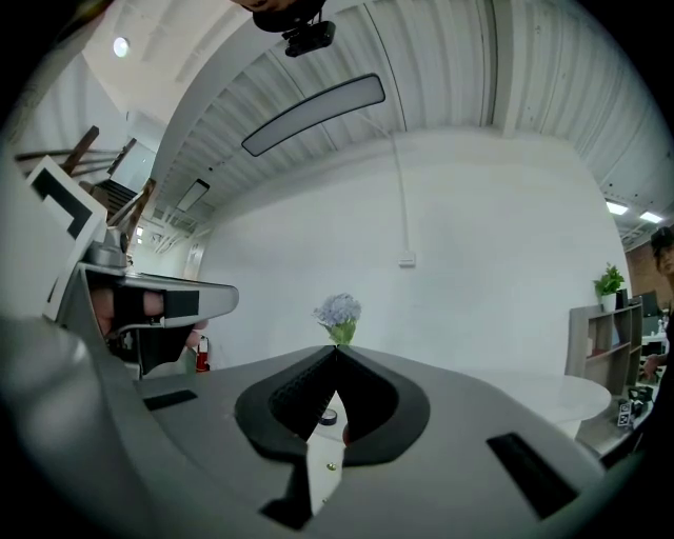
The photo places point (429, 311) at a depth of 76 cm.
Seen from the camera, point (349, 200) lies at a depth of 119 cm.
Point (435, 244) appears at a camera distance of 83 cm.
Seen from the camera, point (377, 138) lies at a depth of 129 cm.
From the camera's viewpoint, the closer of point (294, 256) and point (401, 219) is point (401, 219).
Point (283, 334) lies at roughly 110 cm from the camera.
The direct distance between point (377, 138) and point (349, 200) works out to 80 cm.
